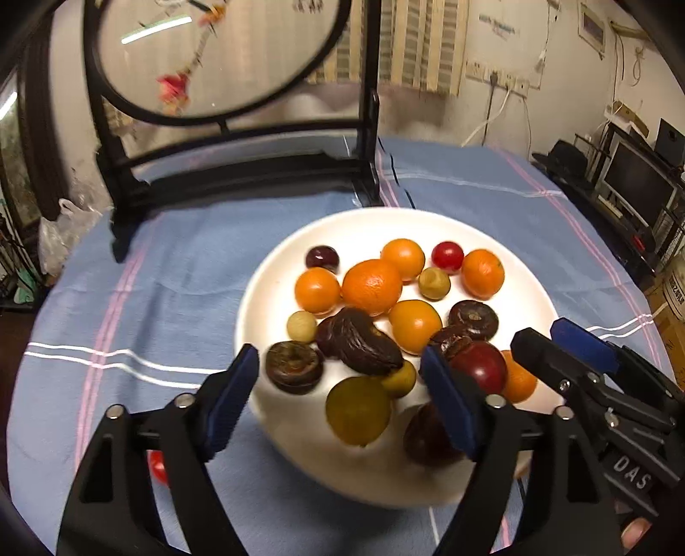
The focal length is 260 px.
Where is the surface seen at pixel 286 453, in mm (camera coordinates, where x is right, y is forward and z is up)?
(-27, 110, -88)

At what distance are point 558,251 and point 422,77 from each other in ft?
2.354

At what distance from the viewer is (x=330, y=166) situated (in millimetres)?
302

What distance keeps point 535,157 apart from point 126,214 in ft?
4.644

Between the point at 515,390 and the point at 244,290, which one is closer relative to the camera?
the point at 515,390

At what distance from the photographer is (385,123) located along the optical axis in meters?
0.871

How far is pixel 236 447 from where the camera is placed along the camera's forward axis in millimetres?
138

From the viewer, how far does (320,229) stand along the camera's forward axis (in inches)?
9.27

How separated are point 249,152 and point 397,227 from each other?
1.075 ft

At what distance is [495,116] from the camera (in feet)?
2.643

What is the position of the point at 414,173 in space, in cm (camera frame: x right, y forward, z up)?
(12.3, 39.2, 17.6)

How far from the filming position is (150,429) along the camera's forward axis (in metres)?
0.058

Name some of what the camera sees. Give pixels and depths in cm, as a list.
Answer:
- blue tablecloth [171, 265]: 23.9 cm
- white plate [266, 291]: 19.2 cm
- oranges [371, 285]: 17.9 cm
- dark wrinkled fruit [364, 342]: 14.9 cm

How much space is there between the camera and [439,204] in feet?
1.089

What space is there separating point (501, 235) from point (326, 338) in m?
0.271

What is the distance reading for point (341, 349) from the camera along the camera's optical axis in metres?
0.153

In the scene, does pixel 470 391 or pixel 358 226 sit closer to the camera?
pixel 470 391

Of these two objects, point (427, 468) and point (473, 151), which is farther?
point (473, 151)
